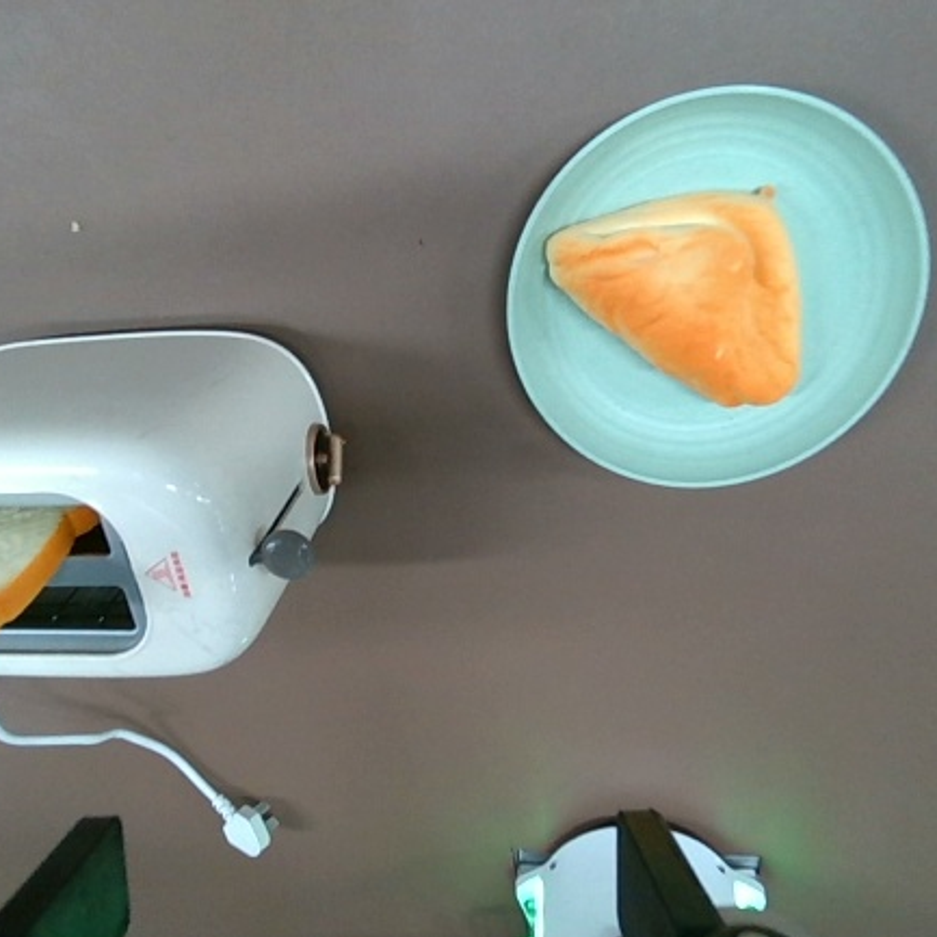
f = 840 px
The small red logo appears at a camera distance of 36.8 centimeters.
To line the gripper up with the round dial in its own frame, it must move 5.0 centimeters up.
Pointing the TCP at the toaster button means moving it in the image up.
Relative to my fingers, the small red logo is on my left.
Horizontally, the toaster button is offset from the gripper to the left.
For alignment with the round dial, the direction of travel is left.
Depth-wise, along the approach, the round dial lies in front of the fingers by 31.6 centimeters.
